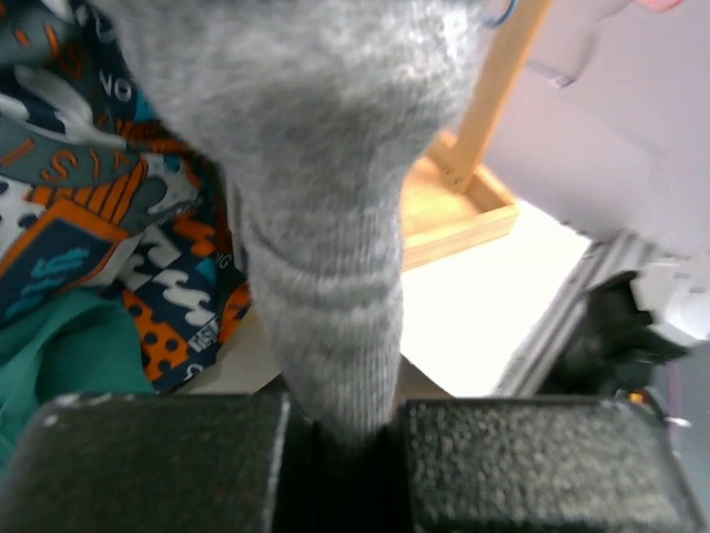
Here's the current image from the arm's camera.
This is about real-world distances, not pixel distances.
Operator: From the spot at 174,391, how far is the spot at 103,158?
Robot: 0.233 m
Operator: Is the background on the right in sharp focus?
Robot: No, it's blurry.
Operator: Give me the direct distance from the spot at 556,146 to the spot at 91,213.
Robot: 0.648 m
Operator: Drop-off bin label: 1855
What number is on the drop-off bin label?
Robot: The drop-off bin label is 1855.
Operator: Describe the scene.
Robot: A gripper with two dark, speckled fingers holds a piece of grey ribbed knit fabric above a white surface. On the left are a colourful printed cloth and some teal fabric. A light wooden stand with an upright post is behind, and the right side shows blurry dark equipment near a pale wall.
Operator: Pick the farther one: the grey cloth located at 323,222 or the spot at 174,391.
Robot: the spot at 174,391
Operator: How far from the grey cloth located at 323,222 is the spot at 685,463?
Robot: 0.560 m
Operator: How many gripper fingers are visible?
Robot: Two
